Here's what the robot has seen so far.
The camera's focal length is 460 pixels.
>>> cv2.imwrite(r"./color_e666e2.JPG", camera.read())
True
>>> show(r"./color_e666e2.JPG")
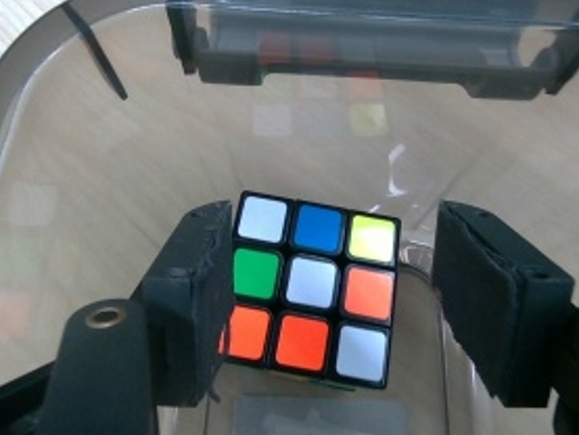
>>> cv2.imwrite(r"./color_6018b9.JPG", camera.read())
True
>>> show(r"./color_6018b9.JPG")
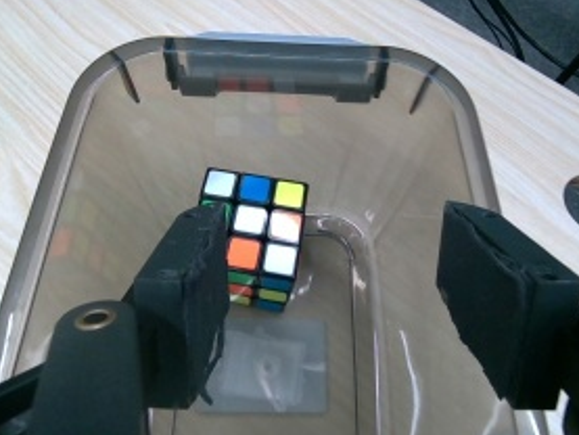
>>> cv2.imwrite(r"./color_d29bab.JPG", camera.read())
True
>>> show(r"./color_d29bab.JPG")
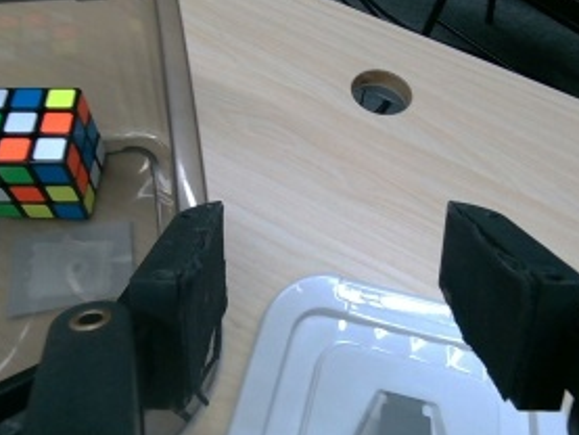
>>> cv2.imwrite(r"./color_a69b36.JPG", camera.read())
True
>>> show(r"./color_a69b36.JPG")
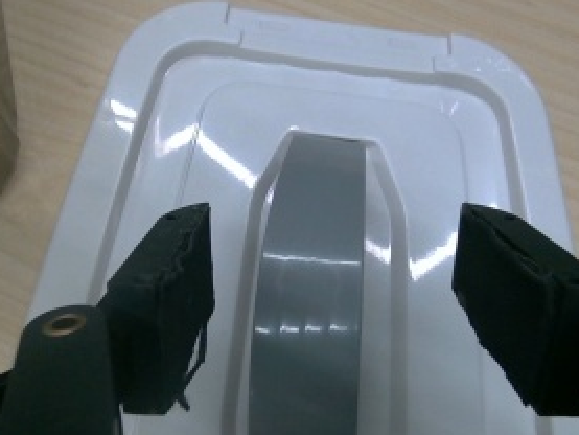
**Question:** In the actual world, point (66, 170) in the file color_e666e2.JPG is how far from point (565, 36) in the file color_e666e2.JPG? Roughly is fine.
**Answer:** 0.12 m

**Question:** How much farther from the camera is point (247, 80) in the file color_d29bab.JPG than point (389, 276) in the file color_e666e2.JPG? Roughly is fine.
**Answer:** 0.21 m

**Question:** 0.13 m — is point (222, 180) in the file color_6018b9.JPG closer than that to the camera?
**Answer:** Nope

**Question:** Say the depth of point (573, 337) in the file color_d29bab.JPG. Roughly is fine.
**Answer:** 0.07 m

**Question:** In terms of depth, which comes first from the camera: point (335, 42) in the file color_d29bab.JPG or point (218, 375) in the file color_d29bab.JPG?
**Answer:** Point (218, 375) in the file color_d29bab.JPG

